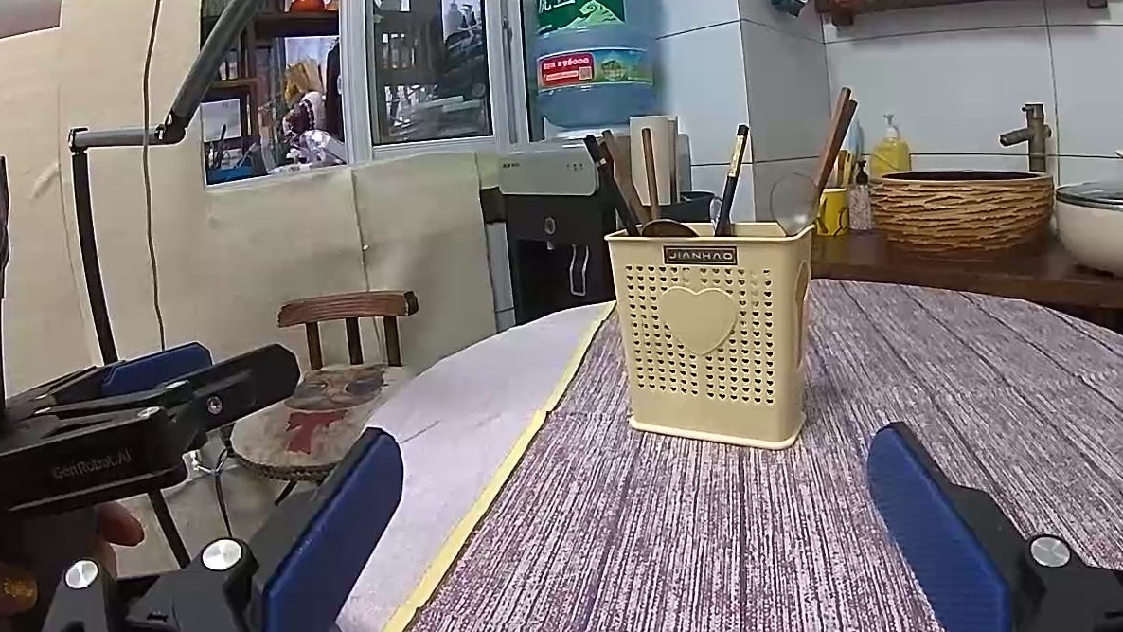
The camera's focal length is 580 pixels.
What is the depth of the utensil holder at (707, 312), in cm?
42.4
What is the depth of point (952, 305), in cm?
66.6
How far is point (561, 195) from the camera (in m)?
1.118
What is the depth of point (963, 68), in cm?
113.0
